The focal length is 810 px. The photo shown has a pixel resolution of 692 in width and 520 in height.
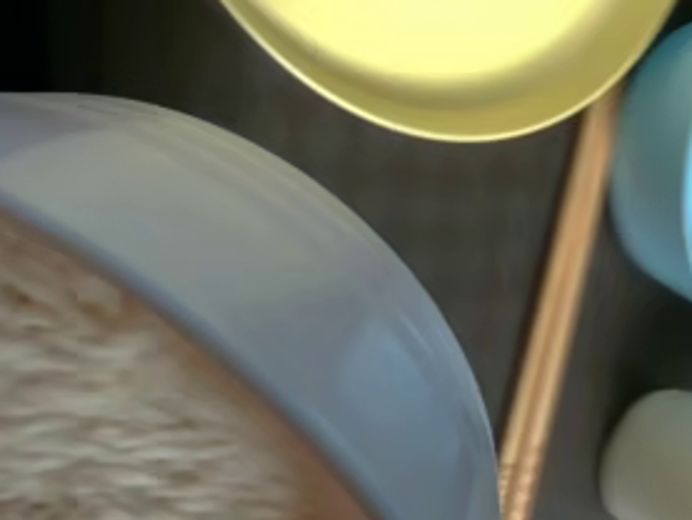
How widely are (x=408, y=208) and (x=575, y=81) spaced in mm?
65

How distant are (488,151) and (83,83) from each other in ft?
0.388

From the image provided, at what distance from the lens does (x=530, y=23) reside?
9.68 inches

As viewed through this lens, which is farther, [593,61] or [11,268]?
[593,61]

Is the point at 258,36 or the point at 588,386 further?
the point at 588,386

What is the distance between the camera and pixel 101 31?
19.6 cm

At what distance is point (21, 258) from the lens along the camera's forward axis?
105mm

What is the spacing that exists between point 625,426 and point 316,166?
16.6 cm

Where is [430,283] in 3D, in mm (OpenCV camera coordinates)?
(27, 7, 252)

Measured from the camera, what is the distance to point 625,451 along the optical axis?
29.7cm

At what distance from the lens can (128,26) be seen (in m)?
0.198

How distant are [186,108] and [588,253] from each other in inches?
5.89

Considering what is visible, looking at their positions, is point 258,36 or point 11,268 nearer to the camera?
point 11,268

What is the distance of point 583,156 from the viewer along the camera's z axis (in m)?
0.267

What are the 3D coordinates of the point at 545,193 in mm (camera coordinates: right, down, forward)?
(68, -22, 268)

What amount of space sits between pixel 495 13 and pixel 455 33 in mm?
16

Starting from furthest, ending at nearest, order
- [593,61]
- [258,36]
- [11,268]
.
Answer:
[593,61] > [258,36] > [11,268]

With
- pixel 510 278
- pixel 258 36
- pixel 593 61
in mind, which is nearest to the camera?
pixel 258 36

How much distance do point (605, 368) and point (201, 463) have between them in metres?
0.218

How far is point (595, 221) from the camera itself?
28.2 cm

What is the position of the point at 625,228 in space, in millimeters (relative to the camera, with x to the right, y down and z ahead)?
(98, -11, 274)

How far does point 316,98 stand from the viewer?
223mm

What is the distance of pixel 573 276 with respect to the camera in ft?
0.902
